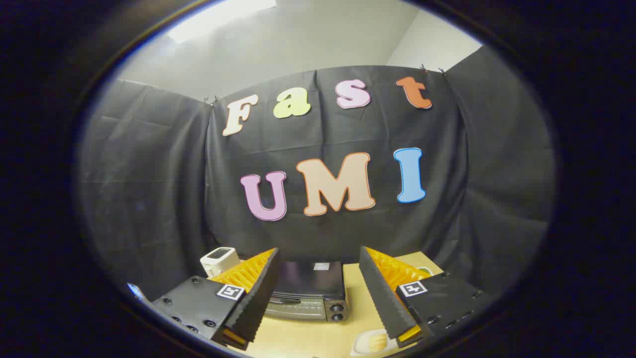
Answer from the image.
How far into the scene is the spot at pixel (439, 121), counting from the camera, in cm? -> Approximately 68.0 centimetres.
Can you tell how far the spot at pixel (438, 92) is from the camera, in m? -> Its depth is about 0.663 metres.
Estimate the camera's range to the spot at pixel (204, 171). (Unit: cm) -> That's 94.6 centimetres.
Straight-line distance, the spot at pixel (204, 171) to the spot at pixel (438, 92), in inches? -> Approximately 67.3 inches.
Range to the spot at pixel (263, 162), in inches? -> About 33.5 inches.
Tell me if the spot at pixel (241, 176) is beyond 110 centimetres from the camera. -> no
